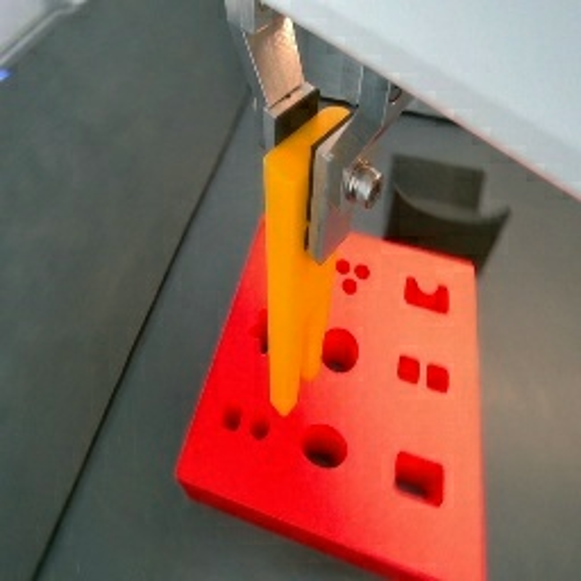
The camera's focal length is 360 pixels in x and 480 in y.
Where along the depth axis is point (x=405, y=348), counting from the camera? Report lengths in m.
Answer:
about 0.321 metres
When you look at this picture and think about how far things are from the camera, which would you say is nearer, point (x=121, y=28) or point (x=332, y=486)?
Answer:
point (x=332, y=486)
If you stretched a string from point (x=284, y=53) straight to point (x=121, y=28), how long would it be? Report lengths in m.
Answer:
about 0.414 metres
Estimate the camera's range to point (x=284, y=53). Report lengths in m.
Answer:
about 0.114 metres
Point (x=334, y=78) vs point (x=352, y=482): is the first one farther from the camera? Reply YES or NO.
Answer:
YES
Report the depth value at point (x=495, y=305). Report lengths in m.
Answer:
about 0.398 metres
